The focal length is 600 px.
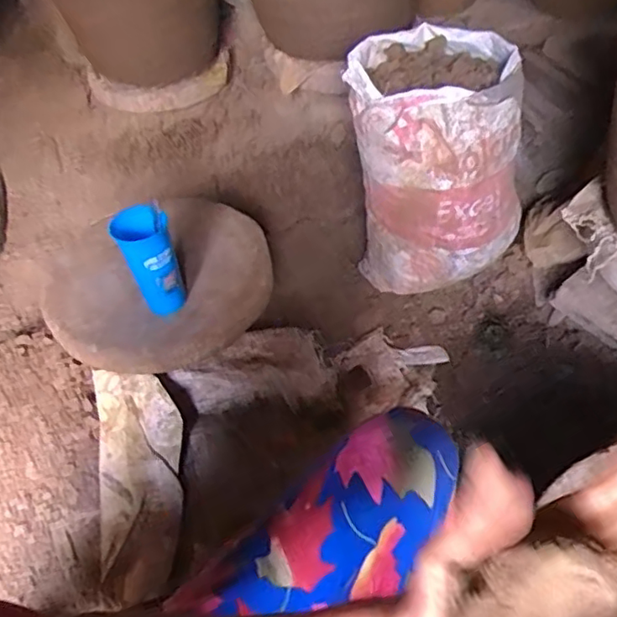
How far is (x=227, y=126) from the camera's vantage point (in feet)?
5.085

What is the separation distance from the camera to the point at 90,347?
872 millimetres

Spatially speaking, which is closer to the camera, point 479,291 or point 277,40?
point 479,291

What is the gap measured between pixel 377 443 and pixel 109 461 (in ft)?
1.834

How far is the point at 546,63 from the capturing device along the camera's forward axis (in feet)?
4.483

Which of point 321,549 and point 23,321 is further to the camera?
point 23,321

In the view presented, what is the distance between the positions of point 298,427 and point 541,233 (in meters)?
0.584

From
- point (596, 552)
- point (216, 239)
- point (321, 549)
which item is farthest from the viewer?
point (216, 239)

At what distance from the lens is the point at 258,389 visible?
98.3cm

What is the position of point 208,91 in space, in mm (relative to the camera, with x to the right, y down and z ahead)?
(-249, -544, 1514)

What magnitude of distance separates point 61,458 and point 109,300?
253 millimetres

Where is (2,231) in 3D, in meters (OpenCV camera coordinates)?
(-0.698, -0.177, 1.414)

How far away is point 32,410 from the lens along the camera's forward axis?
97.0 centimetres

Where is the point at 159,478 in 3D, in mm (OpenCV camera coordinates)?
(-214, 244, 876)

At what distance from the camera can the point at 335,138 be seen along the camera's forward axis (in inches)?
55.22

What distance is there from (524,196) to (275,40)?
0.668 m

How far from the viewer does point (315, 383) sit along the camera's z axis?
100.7 cm

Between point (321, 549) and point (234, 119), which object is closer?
point (321, 549)

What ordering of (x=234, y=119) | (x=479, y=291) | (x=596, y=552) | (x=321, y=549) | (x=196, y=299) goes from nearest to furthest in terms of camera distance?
(x=596, y=552) < (x=321, y=549) < (x=196, y=299) < (x=479, y=291) < (x=234, y=119)

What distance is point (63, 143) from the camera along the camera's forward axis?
5.558 ft

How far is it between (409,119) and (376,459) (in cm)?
61.3

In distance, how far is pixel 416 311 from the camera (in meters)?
1.118

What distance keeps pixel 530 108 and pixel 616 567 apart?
4.301 feet
